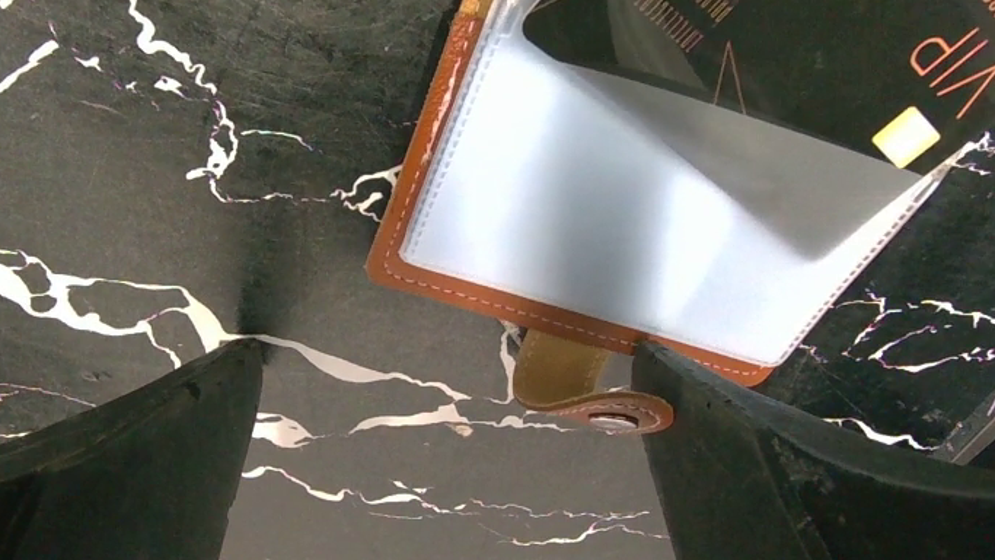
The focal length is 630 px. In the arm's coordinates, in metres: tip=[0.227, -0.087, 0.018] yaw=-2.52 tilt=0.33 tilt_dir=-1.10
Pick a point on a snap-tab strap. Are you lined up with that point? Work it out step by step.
Snap-tab strap: at (557, 375)
Spot straight below the gripper: (442, 348)
Error right in the image ≈ 0.026 m
Error up in the image ≈ -0.003 m
Image right, in the arm's axes = (cos(yaw), sin(yaw)) = (cos(-2.52), sin(-2.52)) = (-0.813, -0.582)
Image up, in the arm's axes = (-sin(yaw), cos(yaw)) = (0.582, -0.813)
Move = error right · image right + error up · image up = 0.026 · (-0.813, -0.582) + (-0.003) · (0.582, -0.813) = (-0.023, -0.013) m
Goal = tip + move = (0.227, -0.087) + (-0.023, -0.013) = (0.204, -0.100) m
Length of the move = √((-0.023)² + (-0.013)²) = 0.026 m
Lined up (within 0.02 m)? 0.026 ≥ 0.02, so no
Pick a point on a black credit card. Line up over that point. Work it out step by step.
Black credit card: at (866, 34)
Spot straight below the gripper: (442, 348)
Error right in the image ≈ 0.071 m
Error up in the image ≈ 0.073 m
Image right, in the arm's axes = (cos(yaw), sin(yaw)) = (cos(-2.52), sin(-2.52)) = (-0.813, -0.582)
Image up, in the arm's axes = (-sin(yaw), cos(yaw)) = (0.582, -0.813)
Move = error right · image right + error up · image up = 0.071 · (-0.813, -0.582) + 0.073 · (0.582, -0.813) = (-0.015, -0.101) m
Goal = tip + move = (0.227, -0.087) + (-0.015, -0.101) = (0.212, -0.188) m
Length of the move = √((-0.015)² + (-0.101)²) = 0.102 m
Lined up to begin with (within 0.02 m)? 0.102 ≥ 0.02, so no
